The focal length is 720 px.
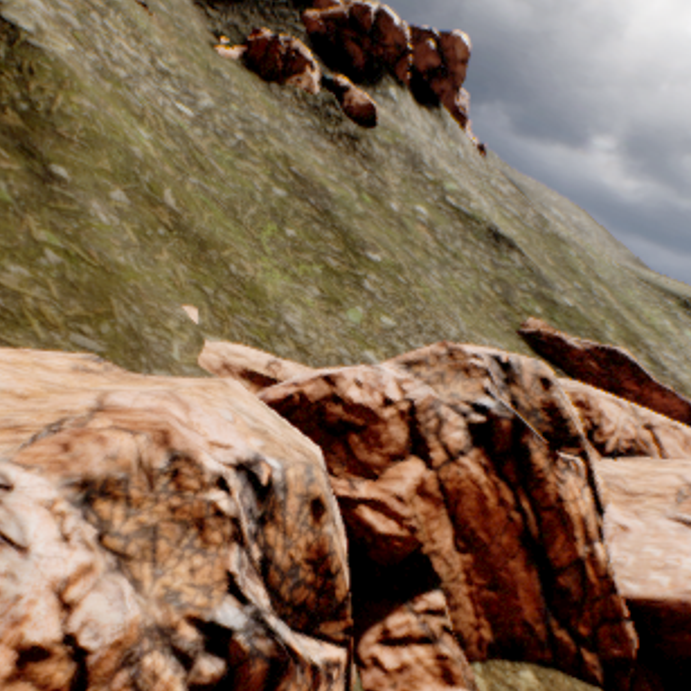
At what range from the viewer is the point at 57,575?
35.5ft

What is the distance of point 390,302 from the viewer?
4288cm

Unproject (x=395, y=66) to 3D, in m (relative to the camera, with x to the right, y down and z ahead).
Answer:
(4.20, -25.49, 73.40)

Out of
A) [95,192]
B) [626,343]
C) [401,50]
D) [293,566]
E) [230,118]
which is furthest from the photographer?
[401,50]

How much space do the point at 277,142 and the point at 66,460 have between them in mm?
42967

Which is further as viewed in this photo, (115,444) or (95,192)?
(95,192)

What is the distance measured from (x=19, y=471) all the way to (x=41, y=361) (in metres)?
8.88

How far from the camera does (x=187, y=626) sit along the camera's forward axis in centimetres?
1212

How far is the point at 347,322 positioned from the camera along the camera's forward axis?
3835cm

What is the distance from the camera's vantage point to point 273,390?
2371cm

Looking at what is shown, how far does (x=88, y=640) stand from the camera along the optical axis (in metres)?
10.5

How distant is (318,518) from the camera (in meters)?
17.0

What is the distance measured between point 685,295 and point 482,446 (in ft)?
227

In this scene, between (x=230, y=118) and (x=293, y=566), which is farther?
(x=230, y=118)

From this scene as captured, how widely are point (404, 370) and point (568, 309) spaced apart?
121 ft

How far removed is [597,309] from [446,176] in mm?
17606

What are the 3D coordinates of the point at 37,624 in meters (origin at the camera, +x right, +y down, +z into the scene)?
(-4.78, 4.31, 10.23)

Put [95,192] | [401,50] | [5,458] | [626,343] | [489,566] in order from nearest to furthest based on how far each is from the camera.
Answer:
1. [5,458]
2. [489,566]
3. [95,192]
4. [626,343]
5. [401,50]

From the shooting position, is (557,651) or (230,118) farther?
(230,118)

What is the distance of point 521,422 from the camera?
26.4 m

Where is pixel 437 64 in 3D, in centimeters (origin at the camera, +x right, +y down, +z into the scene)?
(889, -2788, 8019)

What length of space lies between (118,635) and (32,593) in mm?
1540

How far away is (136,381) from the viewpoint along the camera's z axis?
20.1 m
